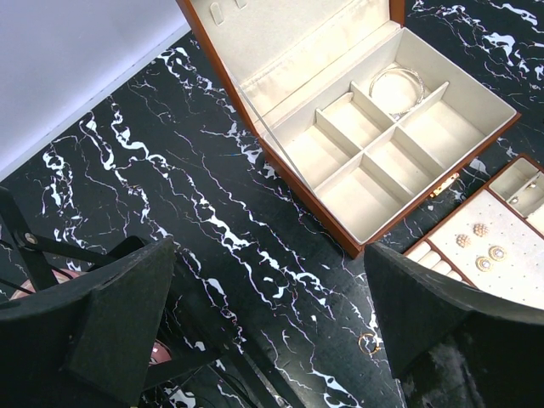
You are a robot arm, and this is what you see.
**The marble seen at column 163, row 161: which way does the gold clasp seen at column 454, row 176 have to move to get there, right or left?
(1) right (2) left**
2

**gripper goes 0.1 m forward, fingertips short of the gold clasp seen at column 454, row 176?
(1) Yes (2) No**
1

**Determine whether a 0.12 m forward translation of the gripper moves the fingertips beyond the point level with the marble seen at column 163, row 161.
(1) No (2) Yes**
1

